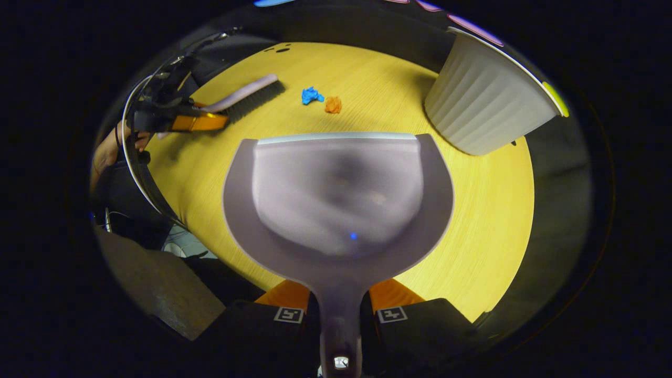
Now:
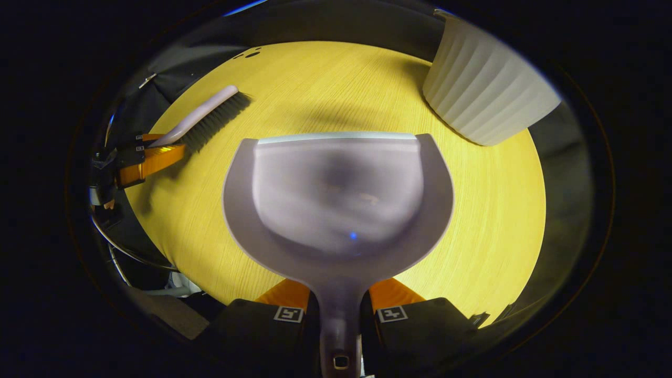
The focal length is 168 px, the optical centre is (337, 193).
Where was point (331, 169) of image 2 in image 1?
moved
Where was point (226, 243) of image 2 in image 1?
hidden
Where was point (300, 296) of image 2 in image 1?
on the gripper
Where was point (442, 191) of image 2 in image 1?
on the gripper
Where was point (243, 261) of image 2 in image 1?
hidden
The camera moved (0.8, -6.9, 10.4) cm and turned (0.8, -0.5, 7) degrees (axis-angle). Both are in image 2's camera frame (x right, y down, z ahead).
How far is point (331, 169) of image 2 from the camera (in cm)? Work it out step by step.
Match in image 1: it moved, so can't triangulate
Estimated depth ≈ 16.5 cm
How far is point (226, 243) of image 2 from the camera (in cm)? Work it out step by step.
Match in image 1: hidden, so can't triangulate
Estimated depth ≈ 16.1 cm
